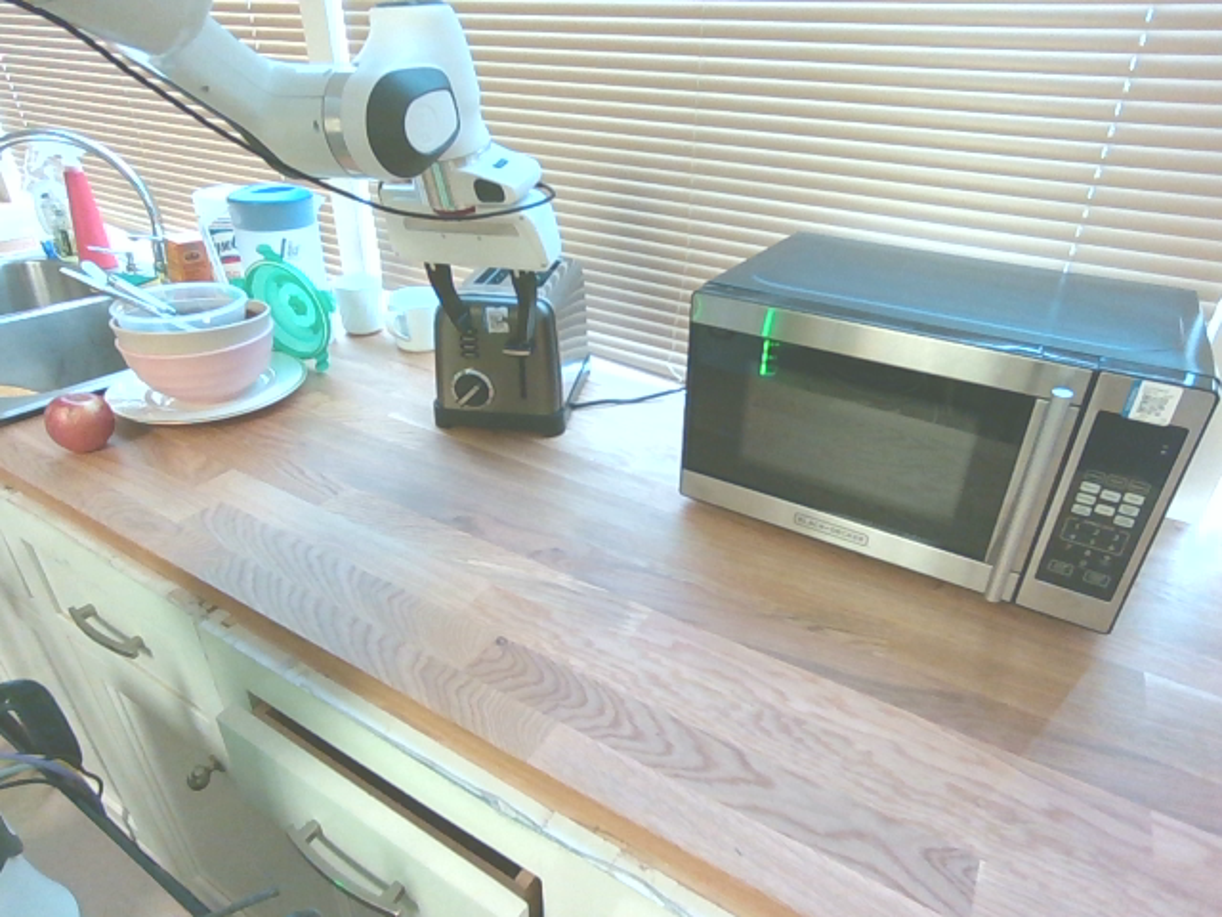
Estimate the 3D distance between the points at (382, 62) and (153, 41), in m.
0.19
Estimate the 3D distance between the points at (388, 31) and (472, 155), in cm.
12.6
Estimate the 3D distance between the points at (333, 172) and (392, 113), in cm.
9.6
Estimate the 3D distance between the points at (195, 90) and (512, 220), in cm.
28.8
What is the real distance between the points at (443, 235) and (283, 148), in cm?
18.5
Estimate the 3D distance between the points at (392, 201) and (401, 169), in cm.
17.1
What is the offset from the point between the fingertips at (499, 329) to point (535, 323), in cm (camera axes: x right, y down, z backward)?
4.5, -0.3, 2.4
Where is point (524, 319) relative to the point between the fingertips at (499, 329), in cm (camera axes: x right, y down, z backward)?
3.4, -0.4, 4.1
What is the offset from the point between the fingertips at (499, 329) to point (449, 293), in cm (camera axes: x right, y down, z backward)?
-5.3, -3.7, 2.5
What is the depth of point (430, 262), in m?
0.85
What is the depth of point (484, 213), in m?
0.76
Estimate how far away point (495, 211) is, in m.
0.75
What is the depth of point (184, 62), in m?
0.56
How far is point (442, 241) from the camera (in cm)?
81.2
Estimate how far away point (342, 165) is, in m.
0.65
